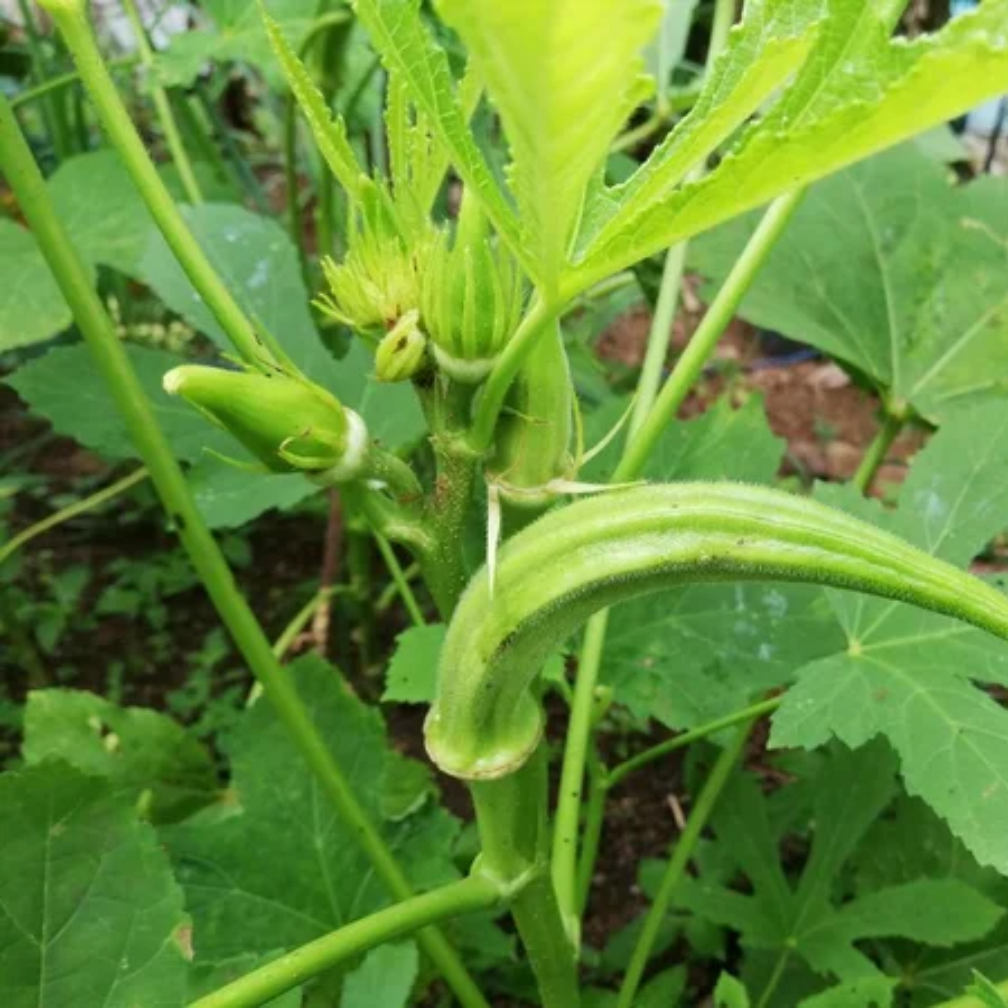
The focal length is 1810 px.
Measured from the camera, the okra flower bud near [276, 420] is 33.9 centimeters away.
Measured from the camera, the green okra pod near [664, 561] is 35.7 centimeters away.
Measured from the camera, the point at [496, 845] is 40.2 centimeters away.
